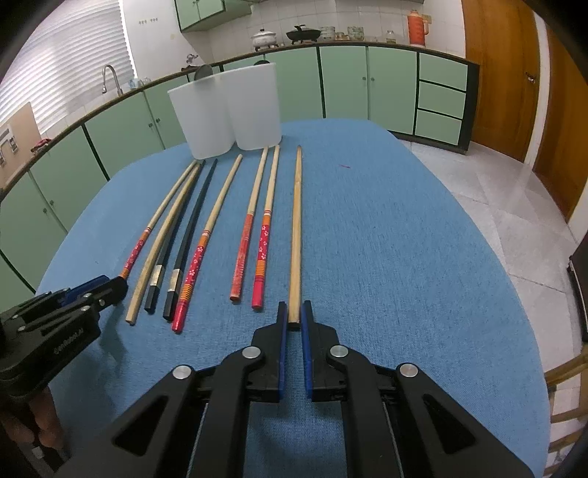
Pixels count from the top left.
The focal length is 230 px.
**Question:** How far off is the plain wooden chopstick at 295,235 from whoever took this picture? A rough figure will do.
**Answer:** From where the picture was taken, the plain wooden chopstick at 295,235 is about 17 centimetres away.

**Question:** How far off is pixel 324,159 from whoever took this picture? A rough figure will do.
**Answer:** From where the picture was taken, pixel 324,159 is about 25 centimetres away.

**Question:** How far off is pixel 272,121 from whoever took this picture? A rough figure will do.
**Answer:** From where the picture was taken, pixel 272,121 is about 27 centimetres away.

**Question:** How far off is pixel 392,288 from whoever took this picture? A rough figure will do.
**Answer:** From where the picture was taken, pixel 392,288 is about 13 centimetres away.

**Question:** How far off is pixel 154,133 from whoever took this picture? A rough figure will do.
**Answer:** From where the picture was taken, pixel 154,133 is about 121 centimetres away.

